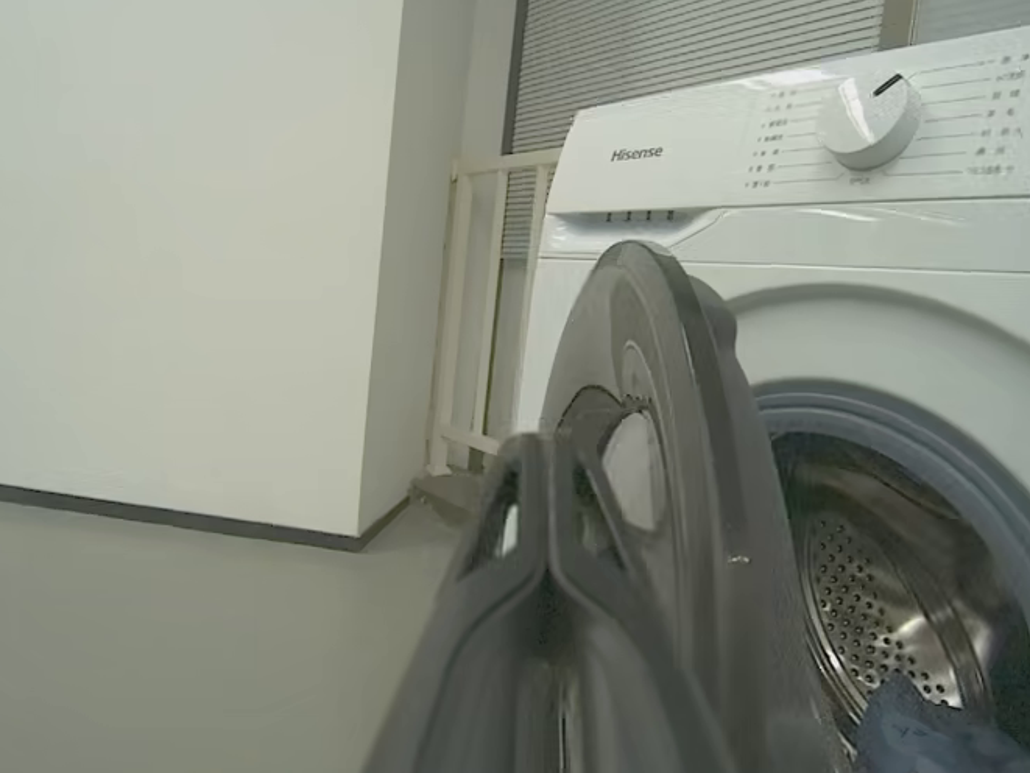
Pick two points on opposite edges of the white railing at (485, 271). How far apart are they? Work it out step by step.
Real span ≈ 78.4 cm
Opposite edges: (448, 469), (507, 156)
Apparent span = √((507 - 448)² + (469 - 156)²) = 319 px
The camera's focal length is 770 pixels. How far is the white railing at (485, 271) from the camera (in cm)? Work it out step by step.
Depth = focal length × real span / apparent span = 770 × 78.4 / 319 = 189.2 cm
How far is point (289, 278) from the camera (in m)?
1.642
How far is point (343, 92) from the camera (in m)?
1.592
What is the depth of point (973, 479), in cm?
37.1
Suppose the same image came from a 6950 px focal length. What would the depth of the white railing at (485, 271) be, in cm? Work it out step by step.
Depth = focal length × real span / apparent span = 6950 × 78.4 / 319 = 1708.1 cm
